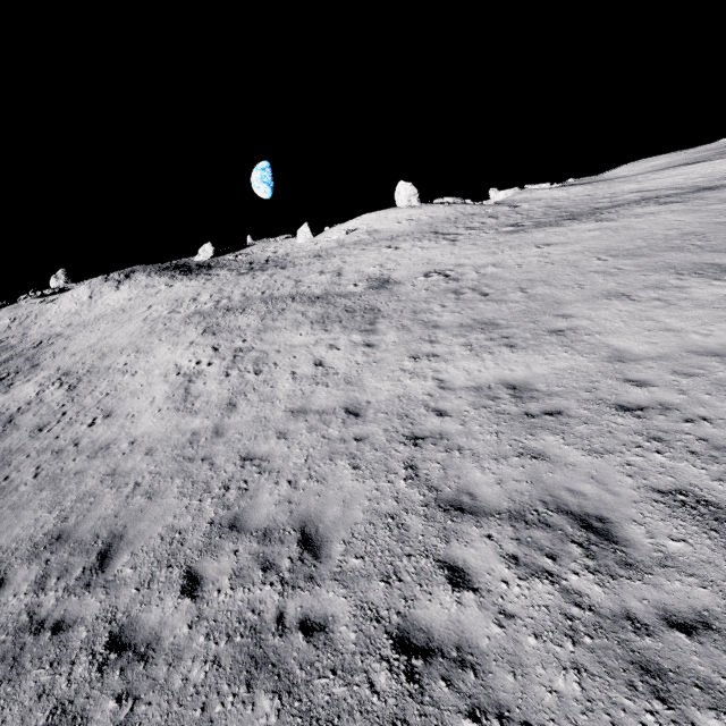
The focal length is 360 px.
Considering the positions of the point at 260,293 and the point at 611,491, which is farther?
the point at 260,293

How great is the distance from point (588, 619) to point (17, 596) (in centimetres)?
895

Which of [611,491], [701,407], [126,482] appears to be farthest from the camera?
[126,482]

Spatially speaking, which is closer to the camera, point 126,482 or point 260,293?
point 126,482

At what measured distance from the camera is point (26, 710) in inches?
176

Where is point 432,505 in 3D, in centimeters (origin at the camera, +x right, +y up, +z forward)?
(115, -235, 600)

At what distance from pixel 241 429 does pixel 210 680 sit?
6570 mm

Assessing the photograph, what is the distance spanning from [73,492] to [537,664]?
1070 cm

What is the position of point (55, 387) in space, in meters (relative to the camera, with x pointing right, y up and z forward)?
(-15.63, -1.24, 18.42)

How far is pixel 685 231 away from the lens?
1505cm

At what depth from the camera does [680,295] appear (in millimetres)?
10508

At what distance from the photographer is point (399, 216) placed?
4022cm

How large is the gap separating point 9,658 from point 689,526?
31.2 ft

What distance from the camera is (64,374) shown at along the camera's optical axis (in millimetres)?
20047

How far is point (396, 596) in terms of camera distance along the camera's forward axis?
4738mm

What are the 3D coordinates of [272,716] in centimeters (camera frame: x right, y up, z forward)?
(-95, -371, 381)

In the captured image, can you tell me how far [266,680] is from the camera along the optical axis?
4.16 m

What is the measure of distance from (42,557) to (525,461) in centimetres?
948

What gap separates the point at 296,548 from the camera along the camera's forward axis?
19.3ft

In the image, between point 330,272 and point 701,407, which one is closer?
point 701,407

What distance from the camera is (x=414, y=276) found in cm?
2030

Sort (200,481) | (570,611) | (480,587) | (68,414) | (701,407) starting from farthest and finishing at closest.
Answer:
(68,414), (200,481), (701,407), (480,587), (570,611)

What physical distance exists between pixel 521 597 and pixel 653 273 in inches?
498
